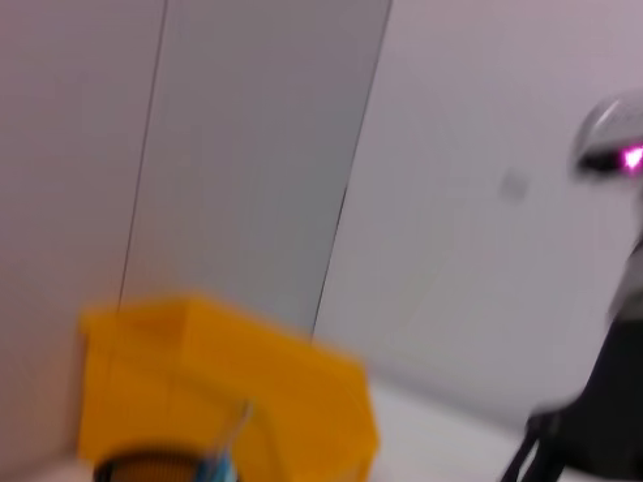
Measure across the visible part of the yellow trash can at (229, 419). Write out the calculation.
Real size ~ 24.5 cm
Edges: (86, 358), (366, 478)
Size in the image = sqrt((366 - 86)**2 + (478 - 358)**2) = 305 px
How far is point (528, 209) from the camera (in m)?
0.91
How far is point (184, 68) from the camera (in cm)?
65.4
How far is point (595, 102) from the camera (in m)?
0.87
